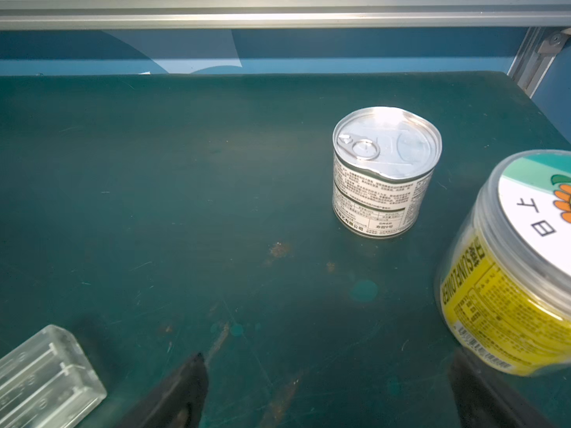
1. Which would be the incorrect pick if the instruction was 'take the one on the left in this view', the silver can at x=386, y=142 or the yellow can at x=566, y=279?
The yellow can.
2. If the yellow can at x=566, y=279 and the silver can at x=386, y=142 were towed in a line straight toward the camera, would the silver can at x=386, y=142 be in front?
No.
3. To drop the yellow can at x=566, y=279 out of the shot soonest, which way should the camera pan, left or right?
Left.
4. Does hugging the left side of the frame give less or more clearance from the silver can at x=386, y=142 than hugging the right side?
More.
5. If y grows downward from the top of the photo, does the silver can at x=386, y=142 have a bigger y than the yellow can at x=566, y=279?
No.
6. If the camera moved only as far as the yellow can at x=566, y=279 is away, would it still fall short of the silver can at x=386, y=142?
Yes.
